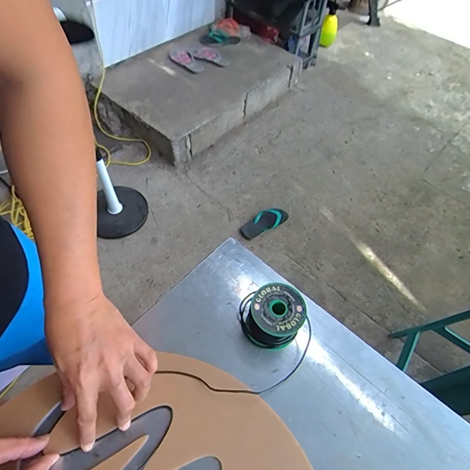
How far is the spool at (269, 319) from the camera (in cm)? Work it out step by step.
Edges: (239, 316), (307, 316)
Physical size ≈ 9.2 cm
Size in pixels = 307 − 239 = 68 px
Focal length ≈ 340 px
Distance from the camera = focal length × physical size / size in pixels = 340 × 9.2 / 68 = 46.0 cm
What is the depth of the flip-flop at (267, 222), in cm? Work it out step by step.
Edges: (240, 233), (286, 211)
Physical size ≈ 22.7 cm
Size in pixels = √((286 − 240)² + (233 − 211)²) = 51 px
Distance from the camera = focal length × physical size / size in pixels = 340 × 22.7 / 51 = 151.3 cm
